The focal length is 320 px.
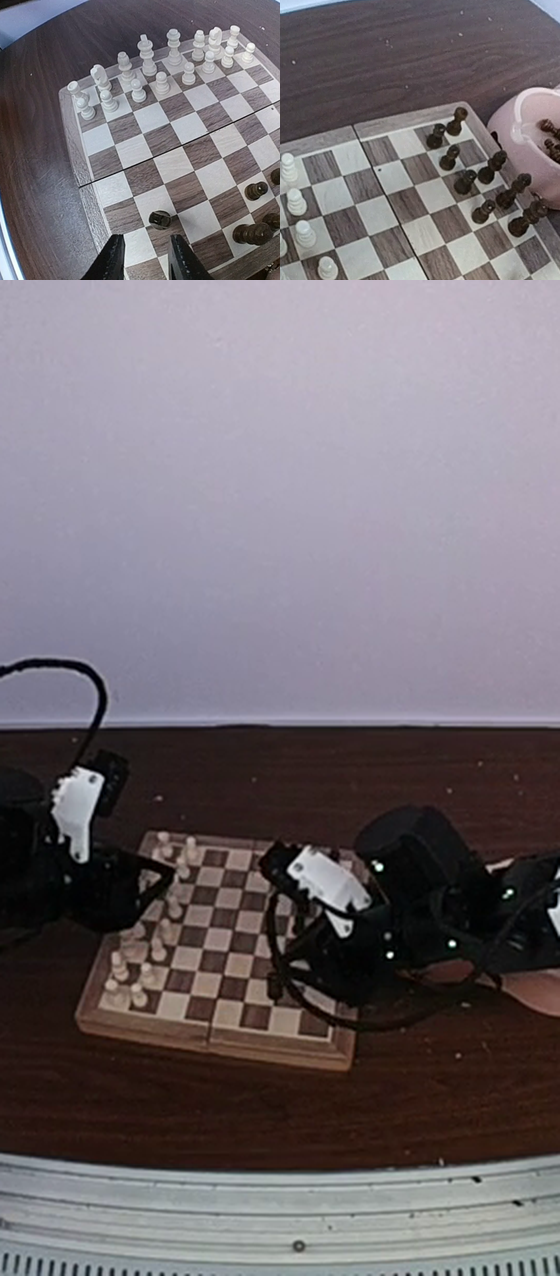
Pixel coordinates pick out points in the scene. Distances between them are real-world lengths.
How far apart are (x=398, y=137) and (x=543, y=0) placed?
675mm

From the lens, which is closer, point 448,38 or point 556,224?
point 556,224

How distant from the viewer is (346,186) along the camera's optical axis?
0.273m

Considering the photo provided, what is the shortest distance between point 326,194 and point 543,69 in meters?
0.429

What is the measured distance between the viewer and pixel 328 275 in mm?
214

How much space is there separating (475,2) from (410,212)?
523 mm

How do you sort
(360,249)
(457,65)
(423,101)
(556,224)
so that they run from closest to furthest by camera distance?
1. (360,249)
2. (556,224)
3. (423,101)
4. (457,65)

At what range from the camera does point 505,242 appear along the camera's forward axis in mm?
274

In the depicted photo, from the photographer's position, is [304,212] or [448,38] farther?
[448,38]

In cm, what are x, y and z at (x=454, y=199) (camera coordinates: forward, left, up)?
(29.1, -3.2, -5.6)

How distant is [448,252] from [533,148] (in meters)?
0.143

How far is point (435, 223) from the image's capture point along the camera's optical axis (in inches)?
10.66

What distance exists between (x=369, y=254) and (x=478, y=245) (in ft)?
0.313

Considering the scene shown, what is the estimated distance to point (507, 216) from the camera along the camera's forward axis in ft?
0.961

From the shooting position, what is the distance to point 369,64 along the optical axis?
420mm

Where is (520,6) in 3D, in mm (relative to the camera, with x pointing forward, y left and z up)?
(688, -239, 319)

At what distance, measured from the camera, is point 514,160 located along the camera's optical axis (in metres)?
0.336

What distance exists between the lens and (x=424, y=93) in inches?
16.11

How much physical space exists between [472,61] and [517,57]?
103 millimetres

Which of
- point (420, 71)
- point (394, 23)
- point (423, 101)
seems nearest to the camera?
point (423, 101)

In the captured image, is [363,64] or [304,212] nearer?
[304,212]

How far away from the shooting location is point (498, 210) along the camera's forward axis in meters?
0.294

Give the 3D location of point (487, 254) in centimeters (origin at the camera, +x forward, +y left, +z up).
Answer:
(26.3, -6.0, -10.0)
